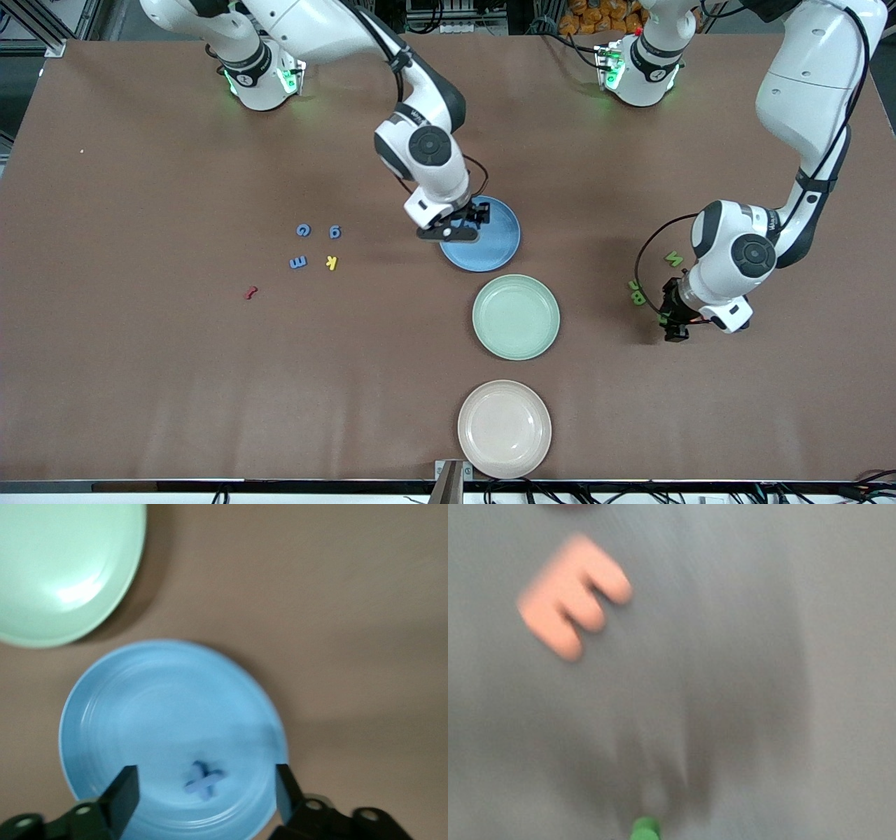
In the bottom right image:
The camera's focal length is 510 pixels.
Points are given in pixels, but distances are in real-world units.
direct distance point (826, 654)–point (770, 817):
6 centimetres.
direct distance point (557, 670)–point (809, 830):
10 centimetres.
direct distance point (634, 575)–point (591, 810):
8 centimetres.
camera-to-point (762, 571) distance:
16 centimetres.
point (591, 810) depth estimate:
17 centimetres.
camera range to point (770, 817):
17 centimetres.
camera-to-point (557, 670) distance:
16 centimetres.
